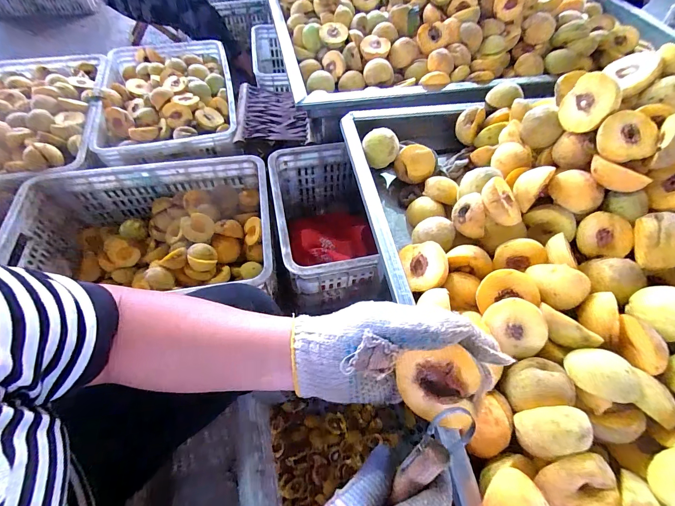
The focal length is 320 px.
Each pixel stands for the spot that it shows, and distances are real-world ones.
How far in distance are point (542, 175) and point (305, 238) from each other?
0.522 metres

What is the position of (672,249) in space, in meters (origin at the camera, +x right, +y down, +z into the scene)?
(0.379, -0.004, 0.368)

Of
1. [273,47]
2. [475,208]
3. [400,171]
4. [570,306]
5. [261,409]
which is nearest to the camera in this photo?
[570,306]

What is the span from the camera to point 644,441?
1.050 ft

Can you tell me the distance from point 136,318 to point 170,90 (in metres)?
0.851

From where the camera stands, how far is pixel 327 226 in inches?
32.71

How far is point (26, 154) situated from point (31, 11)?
1754 mm

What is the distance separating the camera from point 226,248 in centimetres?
79.5

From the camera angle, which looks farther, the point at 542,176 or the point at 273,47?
the point at 273,47

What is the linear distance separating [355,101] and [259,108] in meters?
0.402

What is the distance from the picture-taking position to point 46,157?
776 millimetres

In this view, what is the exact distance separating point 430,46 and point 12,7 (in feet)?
7.919

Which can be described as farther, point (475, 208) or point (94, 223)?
point (94, 223)

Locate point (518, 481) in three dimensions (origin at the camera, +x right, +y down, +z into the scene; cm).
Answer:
(15.9, 20.1, 28.6)

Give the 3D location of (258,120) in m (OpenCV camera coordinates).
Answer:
(-0.221, -0.371, 0.909)

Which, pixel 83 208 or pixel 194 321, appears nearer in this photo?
pixel 194 321

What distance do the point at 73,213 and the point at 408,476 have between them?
3.264 ft

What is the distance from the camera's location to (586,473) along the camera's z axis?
0.282 meters

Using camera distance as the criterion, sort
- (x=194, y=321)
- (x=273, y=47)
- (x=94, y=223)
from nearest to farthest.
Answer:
(x=194, y=321) → (x=94, y=223) → (x=273, y=47)

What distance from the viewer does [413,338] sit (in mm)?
228

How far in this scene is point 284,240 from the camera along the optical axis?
67.1cm

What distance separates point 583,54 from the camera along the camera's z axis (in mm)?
732

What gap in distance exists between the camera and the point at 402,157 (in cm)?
54.9
